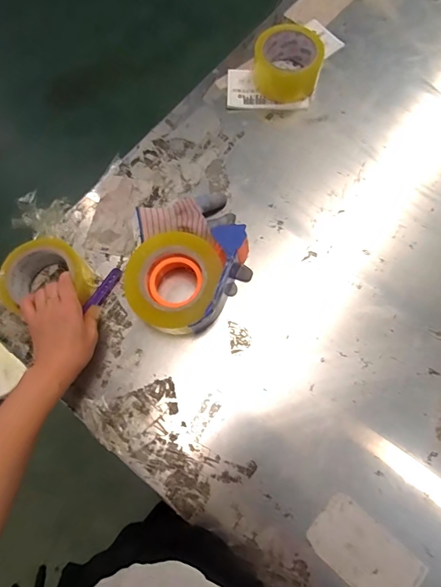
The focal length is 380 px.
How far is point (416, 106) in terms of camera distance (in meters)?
0.61

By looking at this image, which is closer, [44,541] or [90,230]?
[90,230]

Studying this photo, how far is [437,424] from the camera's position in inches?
19.16

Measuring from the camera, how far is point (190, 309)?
1.609 ft

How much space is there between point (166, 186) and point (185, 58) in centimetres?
141.0

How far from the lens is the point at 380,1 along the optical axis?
0.66 metres

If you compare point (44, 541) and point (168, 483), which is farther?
point (44, 541)

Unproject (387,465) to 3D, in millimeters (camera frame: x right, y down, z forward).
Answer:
(206, 212, 473)

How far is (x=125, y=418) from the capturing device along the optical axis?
49.6 centimetres

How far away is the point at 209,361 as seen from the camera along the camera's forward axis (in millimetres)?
517

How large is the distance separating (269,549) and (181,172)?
523mm

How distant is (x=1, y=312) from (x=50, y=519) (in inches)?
39.31

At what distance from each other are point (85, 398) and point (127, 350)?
0.262 ft

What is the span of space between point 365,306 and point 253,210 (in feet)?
0.70

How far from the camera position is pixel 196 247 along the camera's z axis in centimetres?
51.6

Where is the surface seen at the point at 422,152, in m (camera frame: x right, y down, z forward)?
(0.311, -0.216, 0.590)

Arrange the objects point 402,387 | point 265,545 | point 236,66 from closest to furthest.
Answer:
1. point 265,545
2. point 402,387
3. point 236,66

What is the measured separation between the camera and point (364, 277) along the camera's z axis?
538 mm

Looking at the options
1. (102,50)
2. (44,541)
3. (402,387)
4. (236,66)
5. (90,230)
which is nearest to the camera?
(402,387)

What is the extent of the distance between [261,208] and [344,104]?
22.5cm

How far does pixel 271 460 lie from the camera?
0.48 m

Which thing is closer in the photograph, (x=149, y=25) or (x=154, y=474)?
(x=154, y=474)

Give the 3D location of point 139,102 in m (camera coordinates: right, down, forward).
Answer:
(-0.367, -0.864, 1.734)
